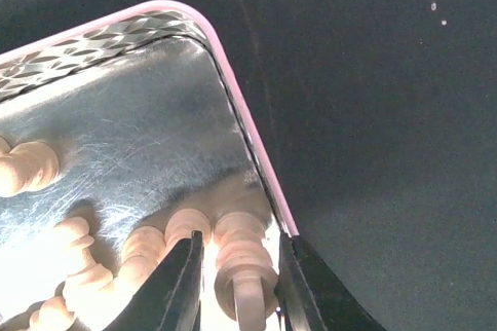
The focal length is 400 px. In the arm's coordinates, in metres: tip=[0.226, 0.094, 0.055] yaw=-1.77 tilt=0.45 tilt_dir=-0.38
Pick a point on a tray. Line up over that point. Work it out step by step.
Tray: pixel (132, 93)
Where the gripper would land: (241, 259)
Error right in the image ≈ -0.032 m
Error up in the image ≈ 0.042 m
Image right, in the arm's axes = (cos(yaw), sin(yaw)) = (cos(-1.77), sin(-1.77)) = (-0.198, -0.980)
Image up, in the arm's axes = (-sin(yaw), cos(yaw)) = (0.980, -0.198)
Move = error right × image right + error up × image up = -0.032 × (-0.198, -0.980) + 0.042 × (0.980, -0.198) = (0.047, 0.023) m
Goal = tip + move = (0.226, 0.094) + (0.047, 0.023) = (0.273, 0.117) m
Distance to move = √(0.047² + 0.023²) = 0.052 m
Already lined up (within 0.02 m)? 0.052 ≥ 0.02, so no
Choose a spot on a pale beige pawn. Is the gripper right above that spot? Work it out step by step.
Pale beige pawn: pixel (30, 167)
Where the gripper would land: (241, 259)
Error right in the image ≈ -0.058 m
Error up in the image ≈ 0.020 m
Image right, in the arm's axes = (cos(yaw), sin(yaw)) = (cos(-1.77), sin(-1.77)) = (-0.198, -0.980)
Image up, in the arm's axes = (-sin(yaw), cos(yaw)) = (0.980, -0.198)
Move = error right × image right + error up × image up = -0.058 × (-0.198, -0.980) + 0.020 × (0.980, -0.198) = (0.031, 0.053) m
Goal = tip + move = (0.226, 0.094) + (0.031, 0.053) = (0.257, 0.147) m
Distance to move = √(0.031² + 0.053²) = 0.061 m
Lined up (within 0.02 m)? 0.061 ≥ 0.02, so no
